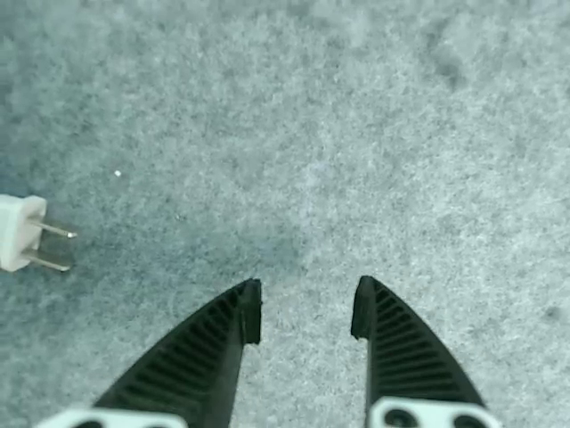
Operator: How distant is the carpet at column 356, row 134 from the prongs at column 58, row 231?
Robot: Roughly 0.106 m
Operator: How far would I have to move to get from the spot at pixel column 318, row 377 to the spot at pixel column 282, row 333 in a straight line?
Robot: Roughly 0.024 m
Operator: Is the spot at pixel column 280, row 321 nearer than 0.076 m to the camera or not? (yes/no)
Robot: No
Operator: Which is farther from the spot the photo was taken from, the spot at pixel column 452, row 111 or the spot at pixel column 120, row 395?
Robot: The spot at pixel column 452, row 111
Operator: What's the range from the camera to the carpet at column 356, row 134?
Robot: Roughly 0.141 m
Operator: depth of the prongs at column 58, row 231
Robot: Roughly 0.134 m
